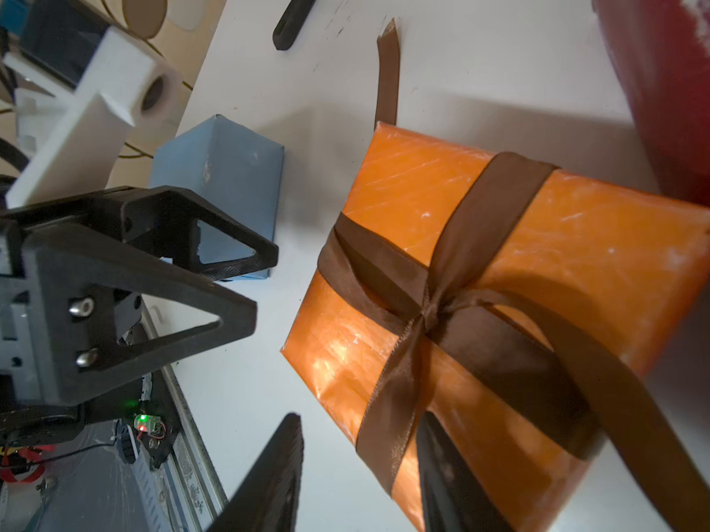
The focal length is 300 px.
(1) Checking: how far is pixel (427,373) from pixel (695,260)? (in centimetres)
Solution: 8.3
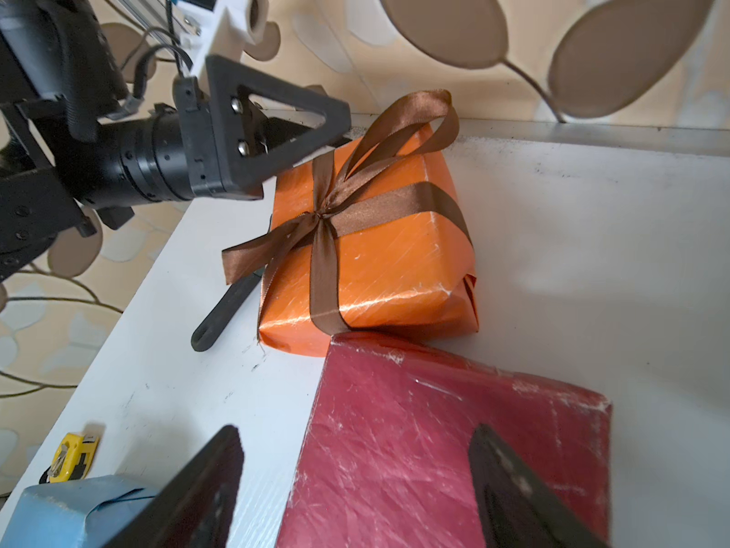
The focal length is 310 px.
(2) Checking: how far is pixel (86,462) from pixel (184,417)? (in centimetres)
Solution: 17.3
